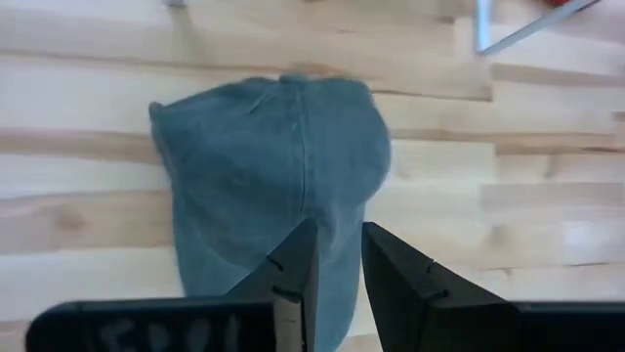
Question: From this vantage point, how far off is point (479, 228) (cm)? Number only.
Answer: 33.5

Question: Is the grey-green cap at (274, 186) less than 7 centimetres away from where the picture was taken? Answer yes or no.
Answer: no

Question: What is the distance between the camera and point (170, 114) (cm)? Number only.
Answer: 16.9

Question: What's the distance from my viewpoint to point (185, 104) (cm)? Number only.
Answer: 17.4

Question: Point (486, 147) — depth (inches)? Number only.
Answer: 13.4

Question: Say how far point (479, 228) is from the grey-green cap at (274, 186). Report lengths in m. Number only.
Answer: 0.263

